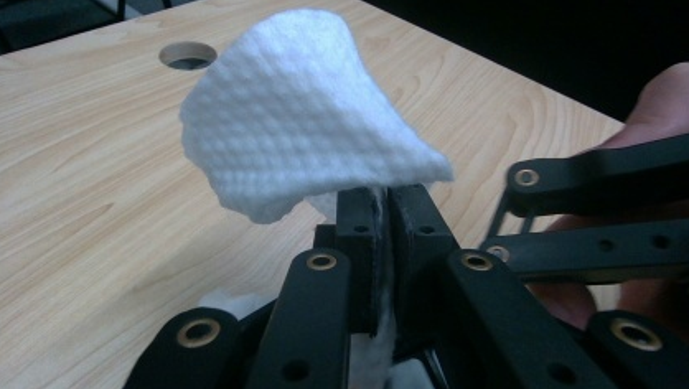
Prompt: If I'm looking through this camera, how far away is the surface at 185,18? Reply in plain English.
Response: That's 0.367 m.

Prompt: Where along the depth axis is the surface at 134,25, counting from the camera? Reply in plain English.
Response: It's 0.344 m away.

Prompt: What's nearer the camera in this picture, the surface at 228,272 or the surface at 604,272? Reply in plain English.
Response: The surface at 604,272 is nearer the lens.

Prompt: Who is nearer to the camera, the surface at 529,93 or the surface at 91,257? Reply in plain English.
Response: The surface at 91,257 is nearer the lens.

Prompt: Find the depth of the surface at 205,220. Reply in plain English.
Response: 0.217 m from the camera.

Prompt: Determine the distance from the surface at 185,18 to the surface at 228,272. Reply in plain English.
Response: Just about 0.299 m.

